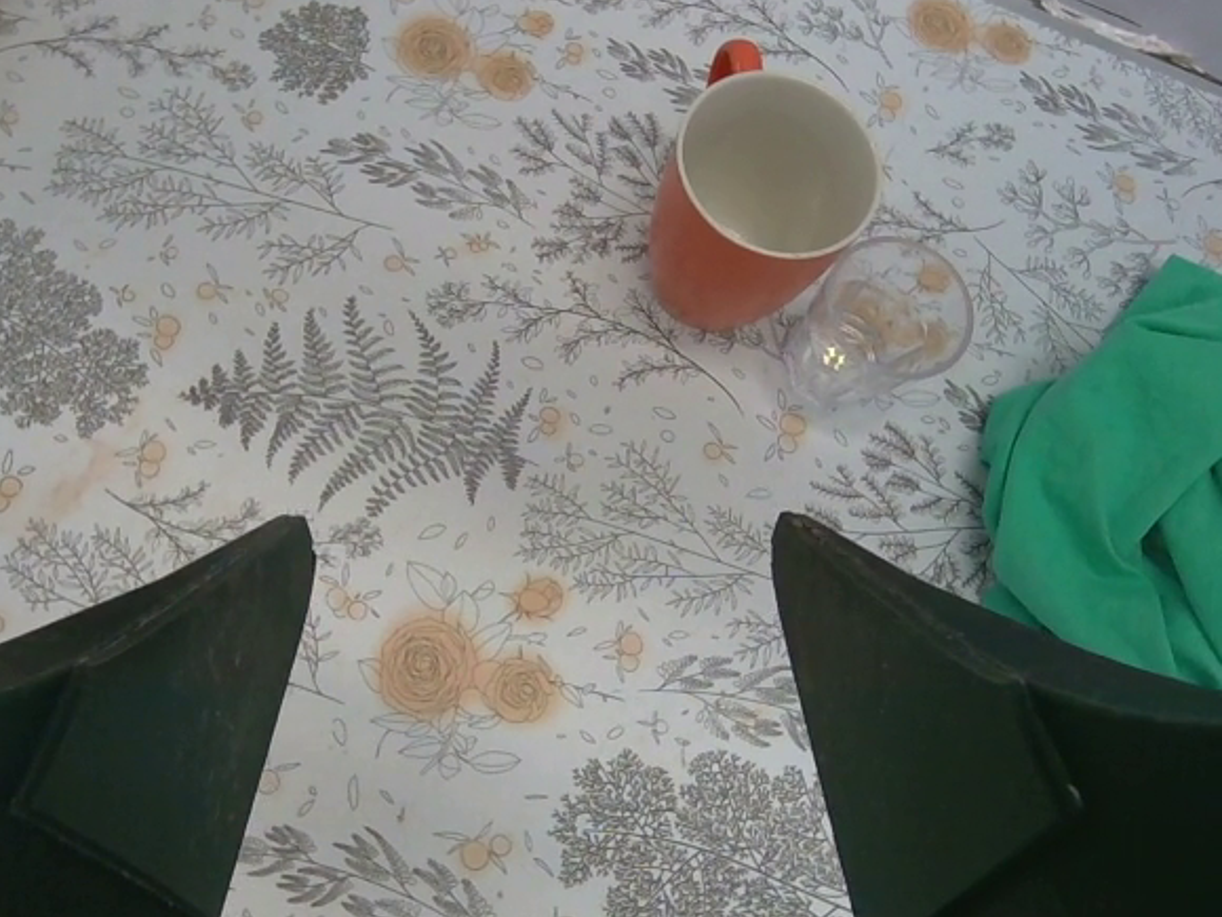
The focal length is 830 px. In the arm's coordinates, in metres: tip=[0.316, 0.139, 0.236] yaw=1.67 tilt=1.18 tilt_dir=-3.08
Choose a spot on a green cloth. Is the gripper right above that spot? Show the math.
Green cloth: pixel (1117, 462)
Spot straight below the gripper: (501, 627)
Gap right in the image ≈ 0.256 m
Gap up in the image ≈ 0.065 m
Image right, in the arm's axes = (cos(yaw), sin(yaw)) = (cos(1.67), sin(1.67)) = (-0.099, 0.995)
Image up, in the arm's axes = (-sin(yaw), cos(yaw)) = (-0.995, -0.099)
Move = gap right · image right + gap up · image up = 0.256 · (-0.099, 0.995) + 0.065 · (-0.995, -0.099) = (-0.090, 0.248) m
New position = tip + move = (0.316, 0.139) + (-0.090, 0.248) = (0.226, 0.387) m
Length of the move = √((-0.090)² + 0.248²) = 0.264 m
Lined up (within 0.02 m)? 0.264 ≥ 0.02, so no
